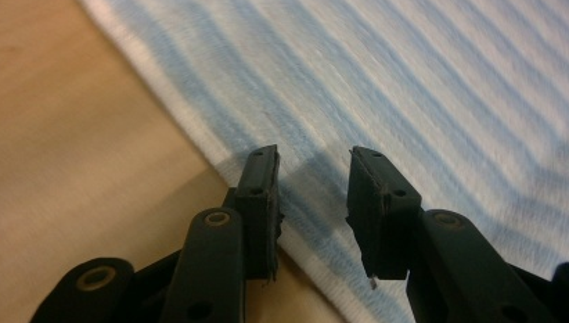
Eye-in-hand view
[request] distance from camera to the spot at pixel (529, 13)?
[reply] 16.3 centimeters.
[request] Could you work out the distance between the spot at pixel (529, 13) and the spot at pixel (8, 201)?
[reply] 25.3 centimeters.
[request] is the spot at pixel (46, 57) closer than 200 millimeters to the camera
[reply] Yes.
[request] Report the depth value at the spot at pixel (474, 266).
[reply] 5.7 centimeters.
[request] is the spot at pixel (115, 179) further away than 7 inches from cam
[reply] No.
